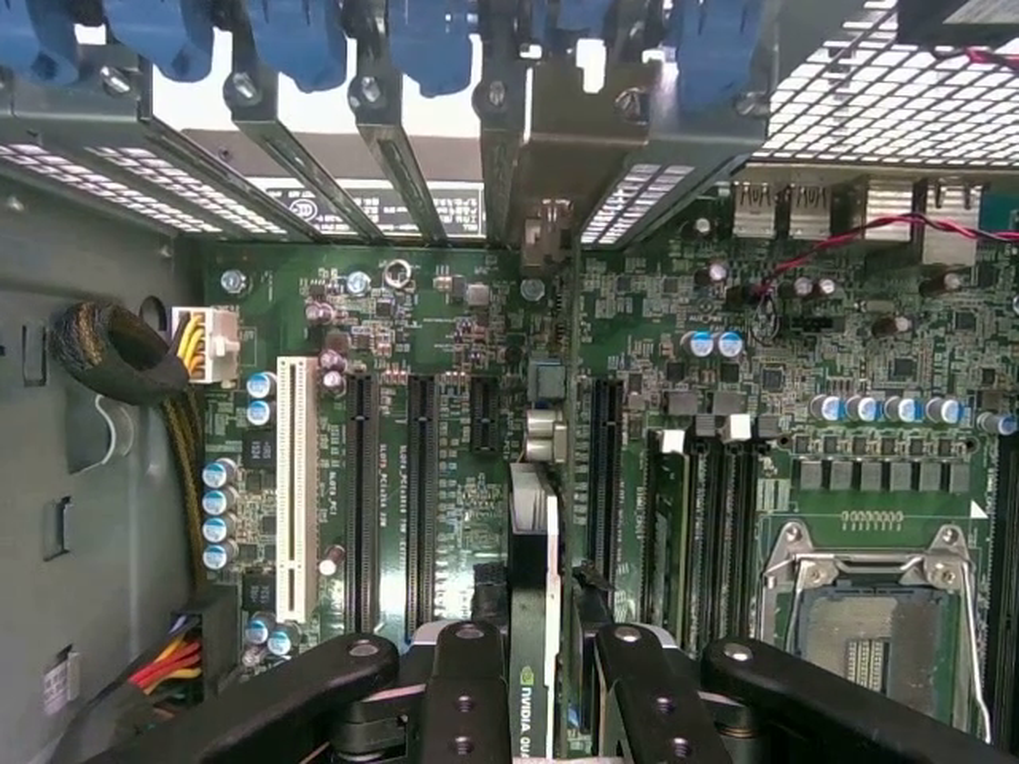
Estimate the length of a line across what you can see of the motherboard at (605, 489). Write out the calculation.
Actual size ≈ 27.2 cm
Edge pixels: (208, 508), (1000, 471)
Size in the image = sqrt((1000 - 208)^2 + (508 - 471)^2) = 793 px
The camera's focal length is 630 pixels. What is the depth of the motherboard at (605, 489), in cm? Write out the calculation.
Distance = focal length * actual size / size in the image = 630 * 27.2 / 793 = 21.6 cm
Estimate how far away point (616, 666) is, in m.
0.095
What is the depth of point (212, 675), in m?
0.194
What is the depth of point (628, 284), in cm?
21.2
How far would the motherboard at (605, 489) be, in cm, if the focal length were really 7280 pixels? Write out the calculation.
Distance = focal length * actual size / size in the image = 7280 * 27.2 / 793 = 249.7 cm
